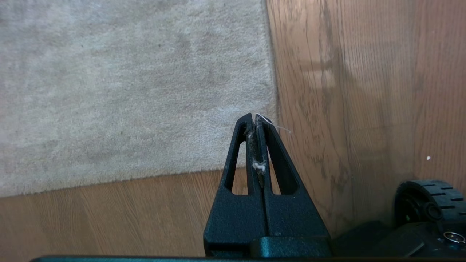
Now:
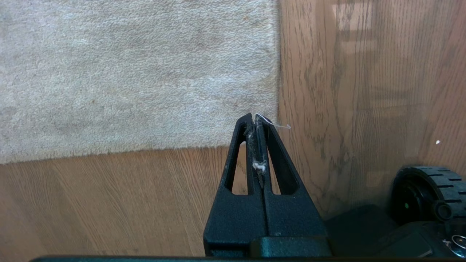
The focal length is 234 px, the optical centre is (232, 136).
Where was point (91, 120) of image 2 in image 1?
[118, 149]
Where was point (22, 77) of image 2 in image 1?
[66, 115]
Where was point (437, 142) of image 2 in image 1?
[428, 157]
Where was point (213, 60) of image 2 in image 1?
[222, 94]
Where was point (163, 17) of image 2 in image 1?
[181, 63]
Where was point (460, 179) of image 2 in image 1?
[451, 187]
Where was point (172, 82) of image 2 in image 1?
[187, 113]
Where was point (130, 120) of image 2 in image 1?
[151, 147]
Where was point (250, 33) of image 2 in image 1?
[251, 71]
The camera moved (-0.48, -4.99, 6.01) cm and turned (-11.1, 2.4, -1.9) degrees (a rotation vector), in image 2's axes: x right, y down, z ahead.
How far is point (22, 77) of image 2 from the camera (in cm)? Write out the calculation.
Match in image 1: (66, 115)
Lens distortion: small
Corrected for the turn = (66, 115) rotated by (11.1, -2.4, 1.9) degrees = (45, 60)
Shift in x = 45 - 22 = 23 px
Pixels from centre = 45 - 232 = -187 px
Depth = (focal length * move right - pixels from centre * move ahead) / shift = (234 * (-0.48) - (-187) * 6.01) / 23 = (-112.32 - (-1123.87)) / 23 = 1011.55 / 23 = 44.0 cm
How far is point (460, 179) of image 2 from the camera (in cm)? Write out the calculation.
Match in image 1: (451, 187)
Lens distortion: small
Corrected for the turn = (451, 187) rotated by (11.1, -2.4, 1.9) degrees = (427, 146)
Shift in x = 427 - 460 = -33 px
Pixels from centre = 427 - 232 = 195 px
Depth = (focal length * move right - pixels from centre * move ahead) / shift = (234 * (-0.48) - 195 * 6.01) / (-33) = (-112.32 - 1171.95) / (-33) = -1284.27 / (-33) = 38.9 cm
